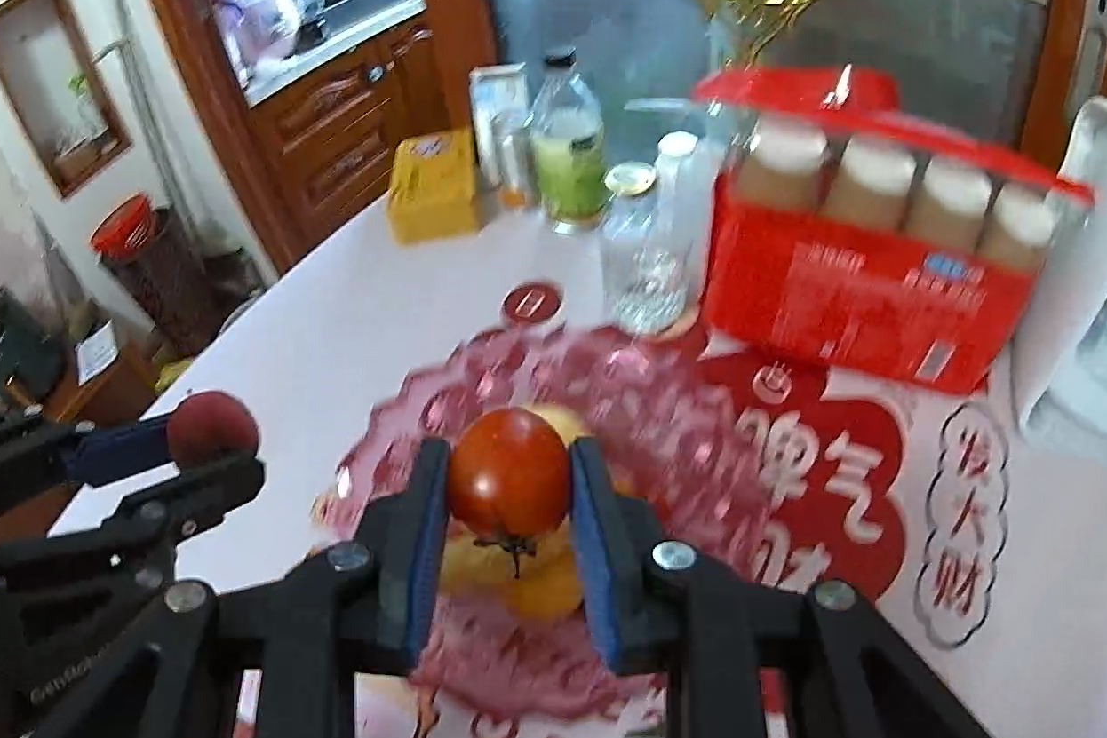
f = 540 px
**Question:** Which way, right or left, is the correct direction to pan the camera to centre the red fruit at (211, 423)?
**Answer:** left

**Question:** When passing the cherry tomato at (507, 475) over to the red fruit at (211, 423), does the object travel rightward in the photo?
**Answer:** no

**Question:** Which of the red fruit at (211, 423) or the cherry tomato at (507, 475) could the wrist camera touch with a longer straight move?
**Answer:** the red fruit

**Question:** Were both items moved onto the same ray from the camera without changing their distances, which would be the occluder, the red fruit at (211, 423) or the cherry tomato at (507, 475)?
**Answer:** the cherry tomato

